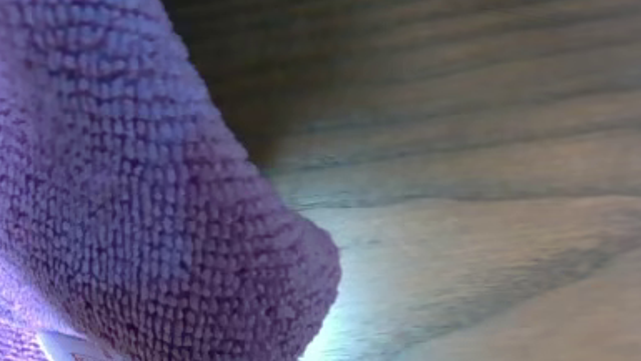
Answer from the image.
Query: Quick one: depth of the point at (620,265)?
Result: Around 14.0 centimetres.
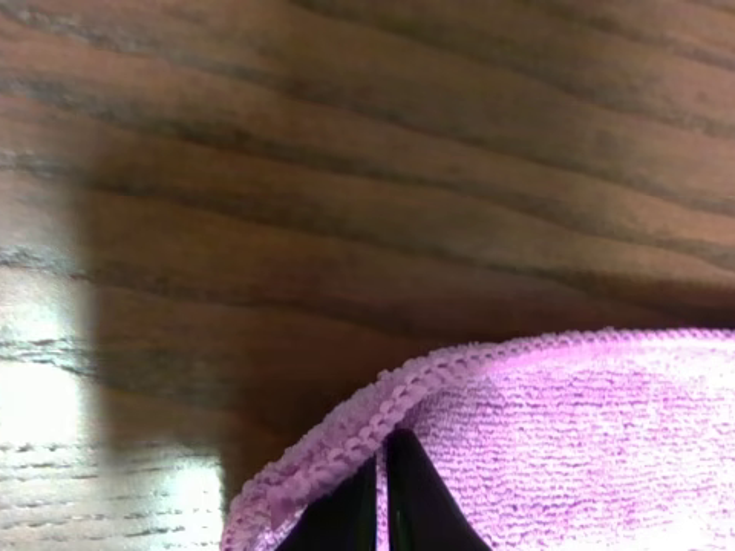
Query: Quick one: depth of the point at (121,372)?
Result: Around 8.0 centimetres.
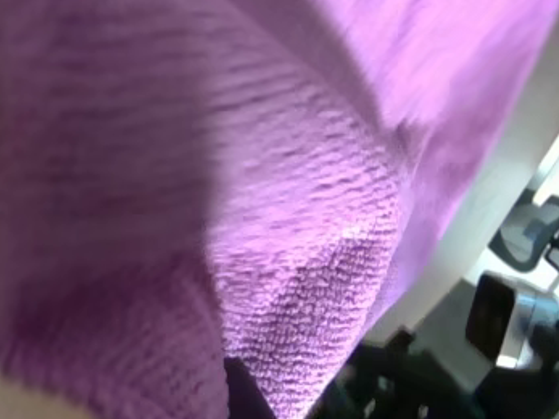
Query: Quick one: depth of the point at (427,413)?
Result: Around 27.8 centimetres.
